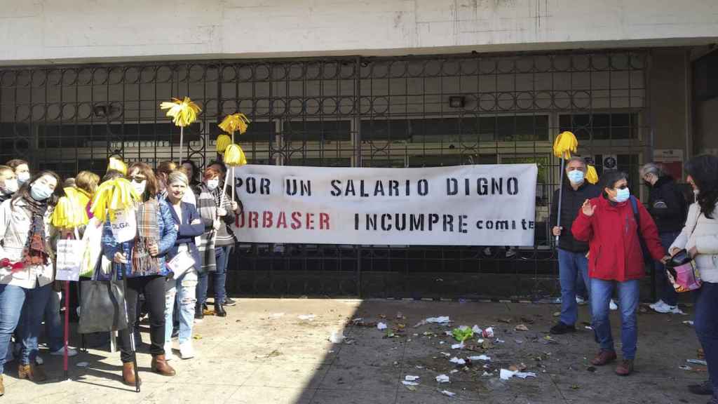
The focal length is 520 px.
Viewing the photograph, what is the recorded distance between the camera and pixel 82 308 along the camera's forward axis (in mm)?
4281

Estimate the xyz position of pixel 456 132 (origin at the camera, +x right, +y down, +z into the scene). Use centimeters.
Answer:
(187, -134, 1009)

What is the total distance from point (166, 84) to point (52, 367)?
261 inches

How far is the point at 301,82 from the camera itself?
33.2 ft

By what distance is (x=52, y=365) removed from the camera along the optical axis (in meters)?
5.03

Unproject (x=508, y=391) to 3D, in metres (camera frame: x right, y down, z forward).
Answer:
(1.23, 1.55, 4.30)

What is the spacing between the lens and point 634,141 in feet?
31.3

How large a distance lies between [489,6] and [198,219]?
4718 mm

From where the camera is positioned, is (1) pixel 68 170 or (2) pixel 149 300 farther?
(1) pixel 68 170

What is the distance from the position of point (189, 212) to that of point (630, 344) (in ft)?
13.6

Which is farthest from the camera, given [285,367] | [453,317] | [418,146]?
[418,146]

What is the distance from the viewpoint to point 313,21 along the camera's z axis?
23.9 feet

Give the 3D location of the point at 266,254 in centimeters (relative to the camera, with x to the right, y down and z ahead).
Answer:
(-163, 93, 922)

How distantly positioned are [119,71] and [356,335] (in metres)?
7.34

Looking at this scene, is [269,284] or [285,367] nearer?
[285,367]

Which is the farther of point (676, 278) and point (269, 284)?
point (269, 284)

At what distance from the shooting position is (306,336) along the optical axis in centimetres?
587

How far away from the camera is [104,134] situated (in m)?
11.1

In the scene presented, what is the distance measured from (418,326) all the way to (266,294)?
2827 mm

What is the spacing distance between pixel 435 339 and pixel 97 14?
21.5ft

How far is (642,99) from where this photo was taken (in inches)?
360

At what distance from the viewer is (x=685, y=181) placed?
8.82m

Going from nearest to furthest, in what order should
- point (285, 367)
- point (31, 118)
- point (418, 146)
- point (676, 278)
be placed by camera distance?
point (676, 278)
point (285, 367)
point (31, 118)
point (418, 146)
